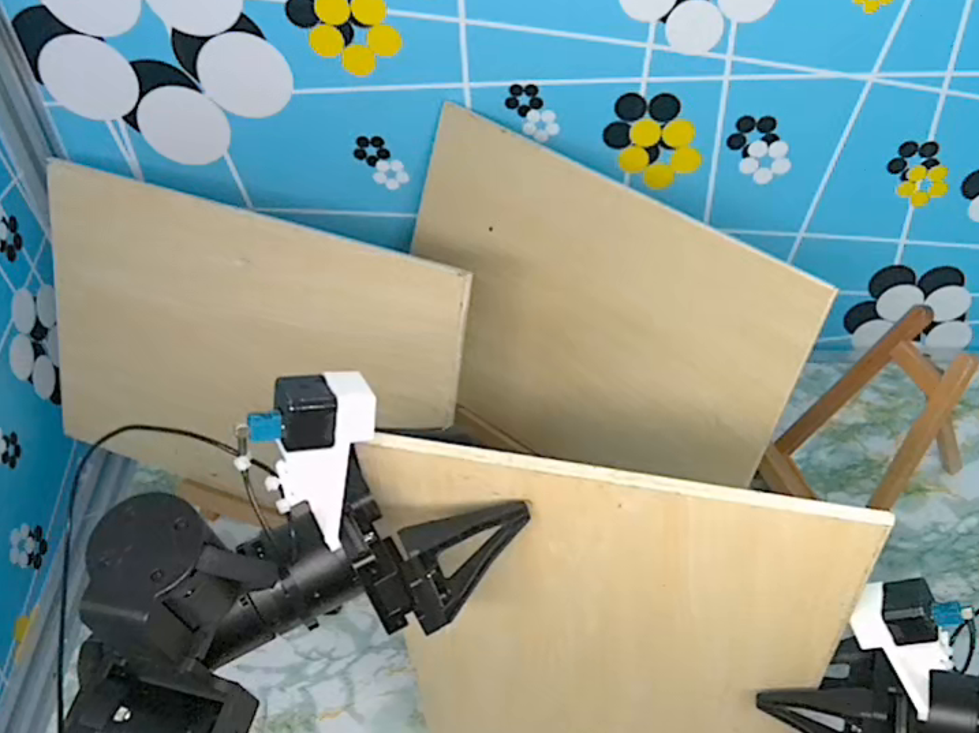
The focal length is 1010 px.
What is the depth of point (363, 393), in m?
0.52
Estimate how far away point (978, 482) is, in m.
1.11
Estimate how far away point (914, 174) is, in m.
1.08
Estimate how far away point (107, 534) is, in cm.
48.5
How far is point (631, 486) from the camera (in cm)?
55.0
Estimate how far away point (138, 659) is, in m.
0.52
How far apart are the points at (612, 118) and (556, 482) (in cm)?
60.5
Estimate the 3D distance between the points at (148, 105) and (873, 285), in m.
0.83
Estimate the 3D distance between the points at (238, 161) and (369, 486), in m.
0.61
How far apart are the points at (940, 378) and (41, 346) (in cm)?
91.3
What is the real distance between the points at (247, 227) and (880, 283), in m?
0.73
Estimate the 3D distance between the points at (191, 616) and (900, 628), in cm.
40.6
